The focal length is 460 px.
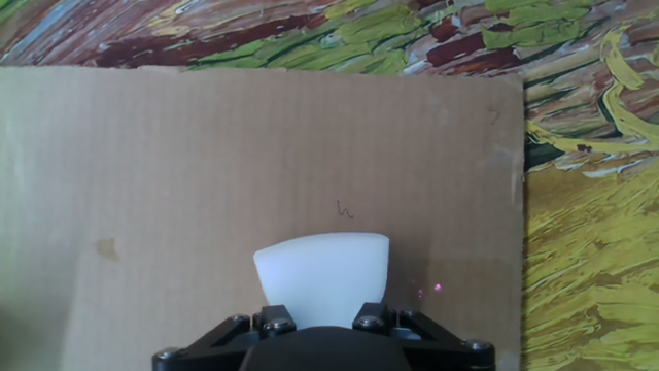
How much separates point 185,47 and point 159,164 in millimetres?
70

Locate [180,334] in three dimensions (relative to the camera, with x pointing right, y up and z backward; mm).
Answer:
(-87, -88, -268)

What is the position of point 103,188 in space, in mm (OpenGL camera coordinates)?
(-132, -4, -270)

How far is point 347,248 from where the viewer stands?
206 millimetres

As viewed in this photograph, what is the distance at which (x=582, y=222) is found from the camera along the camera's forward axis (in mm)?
276

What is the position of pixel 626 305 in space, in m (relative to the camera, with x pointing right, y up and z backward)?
(0.173, -0.073, -0.275)

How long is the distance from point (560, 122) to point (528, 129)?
0.019 m

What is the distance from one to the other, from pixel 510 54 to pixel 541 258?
0.400 ft

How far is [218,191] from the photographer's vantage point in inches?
10.65

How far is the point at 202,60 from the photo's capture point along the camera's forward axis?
276mm

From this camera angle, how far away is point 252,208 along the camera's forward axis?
270mm

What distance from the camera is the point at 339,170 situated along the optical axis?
272 mm

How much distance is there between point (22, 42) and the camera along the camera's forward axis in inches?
10.80

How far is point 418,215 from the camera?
27.2cm

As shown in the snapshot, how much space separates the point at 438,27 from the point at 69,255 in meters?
0.253

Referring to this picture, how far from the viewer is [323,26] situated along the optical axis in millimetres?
277

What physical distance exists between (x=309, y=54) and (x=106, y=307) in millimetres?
188

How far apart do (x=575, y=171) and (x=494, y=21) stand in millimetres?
101
